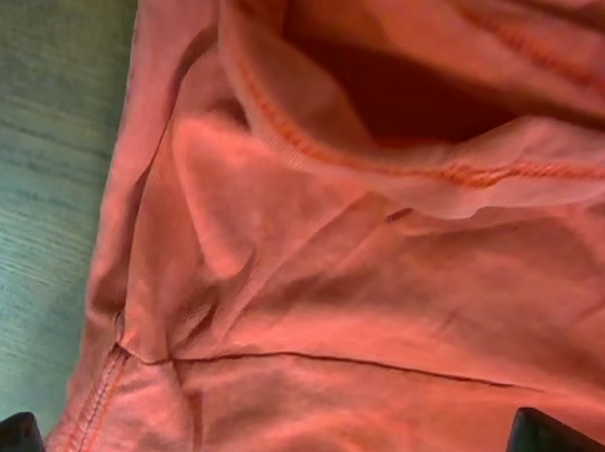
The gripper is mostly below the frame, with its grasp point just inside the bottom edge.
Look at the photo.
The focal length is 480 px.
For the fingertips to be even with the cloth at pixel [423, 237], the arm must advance 69 mm.
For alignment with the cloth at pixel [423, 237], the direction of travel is right.
